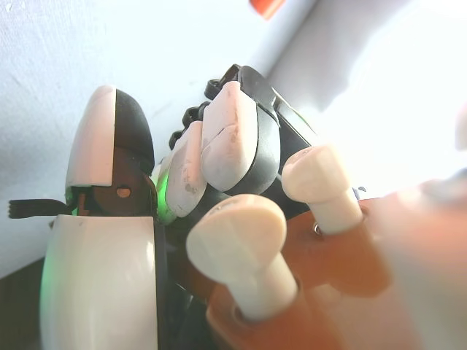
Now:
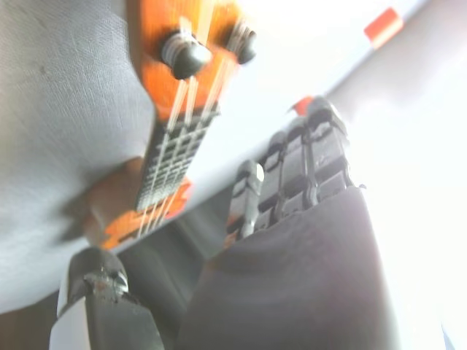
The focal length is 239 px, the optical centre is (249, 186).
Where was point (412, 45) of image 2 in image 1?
[322, 26]
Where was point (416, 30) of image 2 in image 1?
[323, 12]
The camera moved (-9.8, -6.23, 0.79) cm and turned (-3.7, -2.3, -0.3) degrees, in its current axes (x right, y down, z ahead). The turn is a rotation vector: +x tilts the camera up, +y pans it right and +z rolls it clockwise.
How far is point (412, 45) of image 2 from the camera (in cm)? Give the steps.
Same point in image 1: (322, 26)
Lens distortion: small
Corrected for the turn = (322, 26) rotated by (3.7, 2.3, 0.3) degrees = (337, 1)
Parallax in x = 337 - 412 = -75 px
Pixels from centre = 337 - 249 = 88 px
Depth = (focal length · move right - pixels from centre · move ahead) / parallax = (239 · (-9.8) - 88 · 0.79) / (-75) = (-2342.2 - 69.52) / (-75) = -2411.72 / (-75) = 32.2 cm
